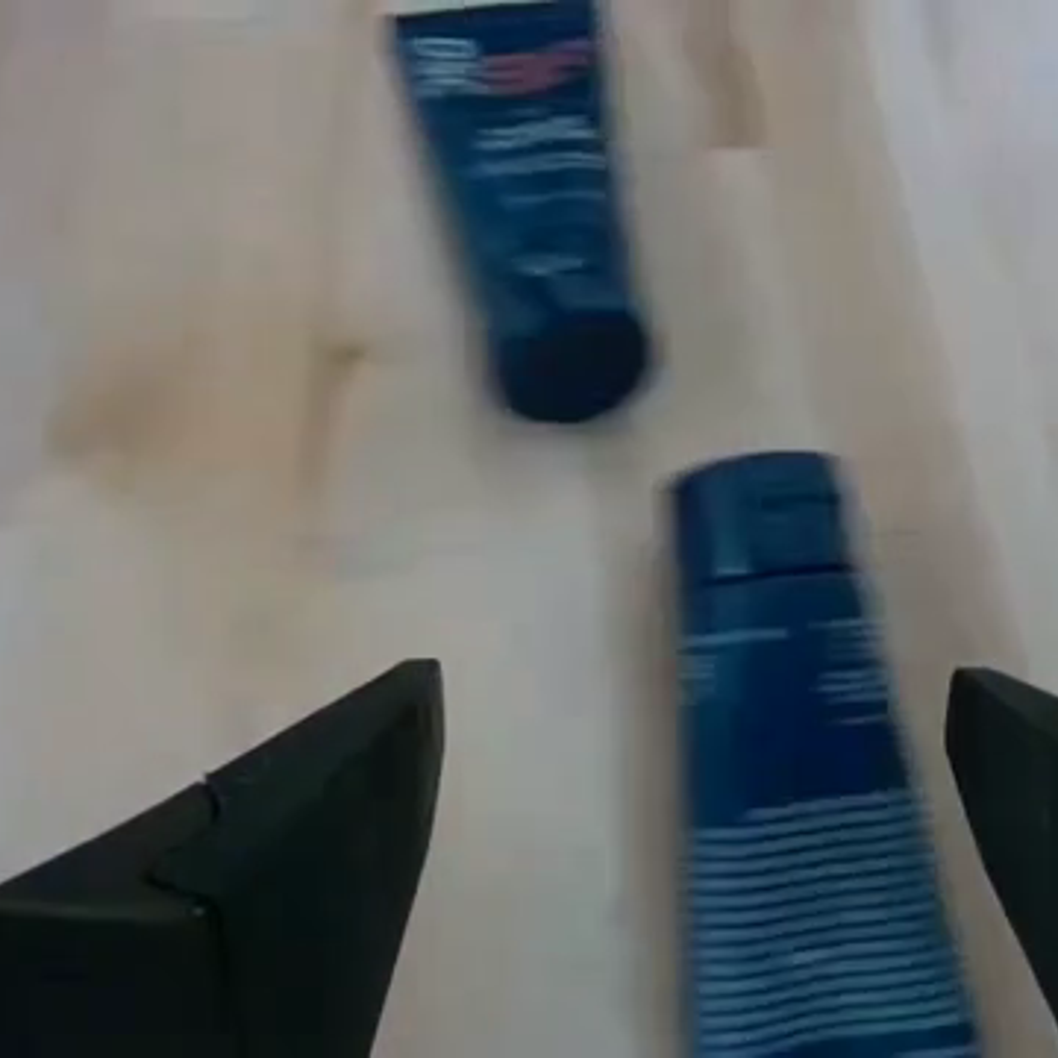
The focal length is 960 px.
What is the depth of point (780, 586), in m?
0.134
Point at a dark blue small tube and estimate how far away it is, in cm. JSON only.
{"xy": [504, 72], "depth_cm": 18.4}
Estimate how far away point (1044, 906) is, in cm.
8.8
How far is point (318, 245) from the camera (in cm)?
17.8
